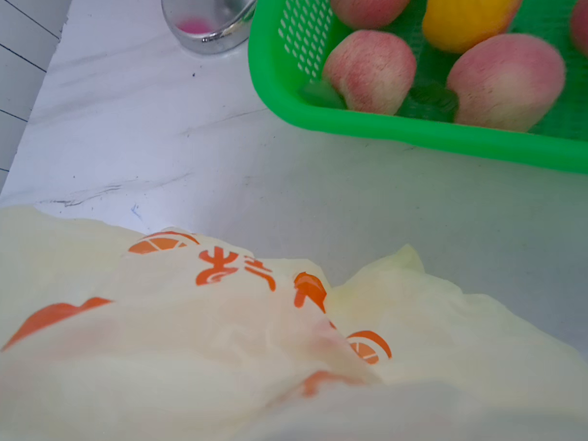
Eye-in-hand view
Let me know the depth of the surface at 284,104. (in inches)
Looks like 9.5 inches.
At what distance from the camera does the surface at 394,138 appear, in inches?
It's 8.5 inches away.
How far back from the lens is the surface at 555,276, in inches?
I'd estimate 10.0 inches.
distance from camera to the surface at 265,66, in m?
I'd say 0.252 metres.
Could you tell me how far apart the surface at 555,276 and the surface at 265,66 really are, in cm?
roughly 26.8 centimetres
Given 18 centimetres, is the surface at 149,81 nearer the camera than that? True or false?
false
